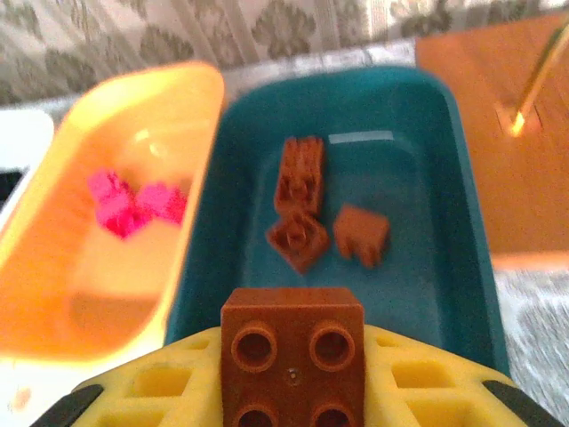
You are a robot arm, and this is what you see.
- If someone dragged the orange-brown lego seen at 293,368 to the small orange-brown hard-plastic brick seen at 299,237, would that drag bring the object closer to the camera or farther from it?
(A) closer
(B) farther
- (B)
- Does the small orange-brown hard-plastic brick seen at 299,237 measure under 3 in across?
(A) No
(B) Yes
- (B)
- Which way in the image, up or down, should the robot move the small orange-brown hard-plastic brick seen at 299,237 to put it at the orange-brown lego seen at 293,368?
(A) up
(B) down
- (B)
